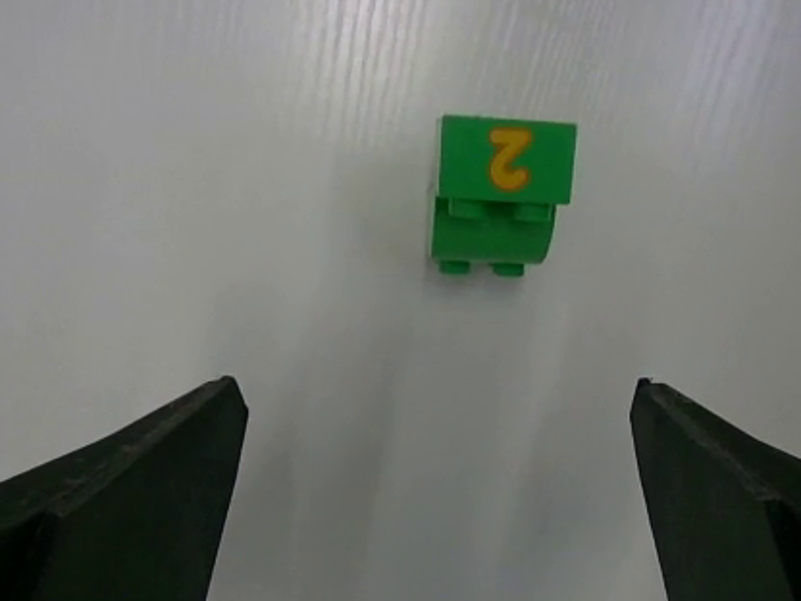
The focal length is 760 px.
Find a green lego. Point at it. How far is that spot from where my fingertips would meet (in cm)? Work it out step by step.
Where the fingertips would meet: at (435, 399), depth ≈ 14.9 cm
Green lego: at (507, 168), depth ≈ 17.6 cm
Forward = object depth - fingertip depth = 17.6 - 14.9 = 2.7 cm
Right of the fingertips ≈ 1.6 cm
Down from the fingertips ≈ -5.0 cm
Total distance = √(forward² + right² + down²) = √(2.7² + 1.6² + (-5.0)²) = 5.9 cm
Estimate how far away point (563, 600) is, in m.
0.27
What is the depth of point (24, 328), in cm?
23.4
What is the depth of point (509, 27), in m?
0.23
